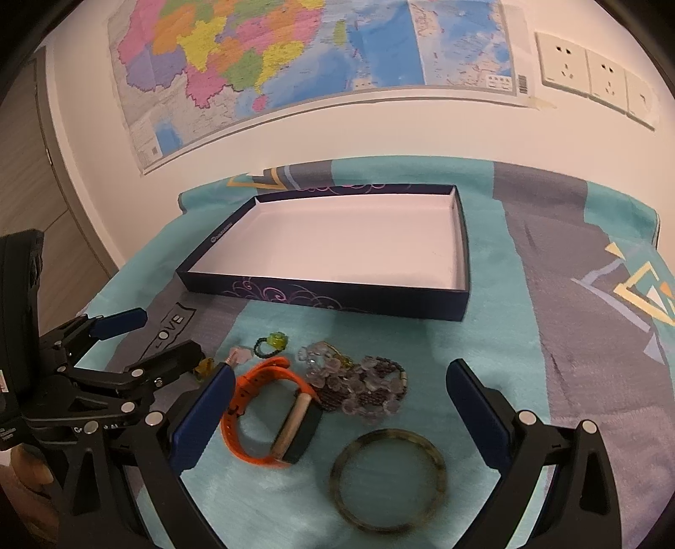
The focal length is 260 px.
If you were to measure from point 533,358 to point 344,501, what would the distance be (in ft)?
0.50

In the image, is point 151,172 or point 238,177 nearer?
point 238,177

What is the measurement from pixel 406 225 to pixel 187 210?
0.56 meters

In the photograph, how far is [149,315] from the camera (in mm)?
263

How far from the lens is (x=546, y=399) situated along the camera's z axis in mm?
114

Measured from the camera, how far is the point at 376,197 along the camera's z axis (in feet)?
1.04

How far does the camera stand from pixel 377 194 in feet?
1.03

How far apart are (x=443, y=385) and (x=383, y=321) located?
0.221 feet

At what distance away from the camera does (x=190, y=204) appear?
0.54m

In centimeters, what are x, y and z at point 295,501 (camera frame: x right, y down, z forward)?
(-2.5, 11.8, 10.9)

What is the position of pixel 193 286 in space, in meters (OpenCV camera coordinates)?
(-0.169, -0.006, 0.265)

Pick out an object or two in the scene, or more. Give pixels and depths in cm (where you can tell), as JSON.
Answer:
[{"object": "green bead ring", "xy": [272, 343]}, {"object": "orange watch", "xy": [270, 416], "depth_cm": 15.3}, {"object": "empty dark blue box", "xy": [329, 296], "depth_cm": 19.9}, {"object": "dark bangle", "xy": [388, 479]}, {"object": "map", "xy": [295, 55]}]

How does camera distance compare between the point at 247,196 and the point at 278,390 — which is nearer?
the point at 278,390

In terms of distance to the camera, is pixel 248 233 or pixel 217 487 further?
pixel 248 233

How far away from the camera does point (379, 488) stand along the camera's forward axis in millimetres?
108

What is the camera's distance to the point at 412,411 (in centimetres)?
13.8

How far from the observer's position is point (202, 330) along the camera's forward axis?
0.23 m

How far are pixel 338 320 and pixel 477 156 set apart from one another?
32.2 centimetres
